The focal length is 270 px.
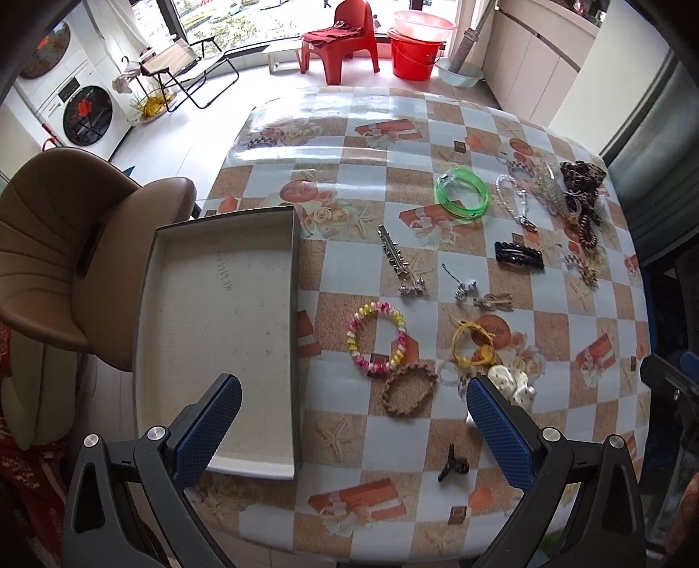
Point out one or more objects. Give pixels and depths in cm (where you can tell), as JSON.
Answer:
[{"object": "checked tablecloth", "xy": [563, 306], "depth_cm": 28.5}, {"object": "pink-yellow bead bracelet", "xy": [376, 338]}, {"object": "brown braided bracelet", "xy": [408, 388]}, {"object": "red plastic chair", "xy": [338, 44]}, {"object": "empty grey tray", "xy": [218, 331], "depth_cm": 28.4}, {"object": "brown padded chair", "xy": [65, 253]}]

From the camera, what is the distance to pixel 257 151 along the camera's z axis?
1.204 ft

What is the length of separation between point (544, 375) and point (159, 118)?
251.8 cm

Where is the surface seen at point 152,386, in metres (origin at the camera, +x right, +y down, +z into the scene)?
(-0.254, 0.111, 0.259)

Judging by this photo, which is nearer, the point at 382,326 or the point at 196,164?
the point at 382,326

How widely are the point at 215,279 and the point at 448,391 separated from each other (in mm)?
300

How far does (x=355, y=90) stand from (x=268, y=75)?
1.62 m

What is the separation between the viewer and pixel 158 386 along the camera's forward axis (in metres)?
0.27

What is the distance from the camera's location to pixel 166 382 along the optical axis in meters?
0.27

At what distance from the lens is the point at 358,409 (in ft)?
0.86

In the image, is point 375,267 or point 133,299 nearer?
point 375,267

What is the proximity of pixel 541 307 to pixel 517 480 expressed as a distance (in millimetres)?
298

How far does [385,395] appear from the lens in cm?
26.0

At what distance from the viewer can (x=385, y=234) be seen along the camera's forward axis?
31.5 centimetres

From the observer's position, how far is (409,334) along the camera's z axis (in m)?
0.28

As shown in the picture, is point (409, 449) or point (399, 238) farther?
point (399, 238)

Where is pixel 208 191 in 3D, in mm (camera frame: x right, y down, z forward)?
(-671, -497, 1052)

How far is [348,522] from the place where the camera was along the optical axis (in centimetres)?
21.9
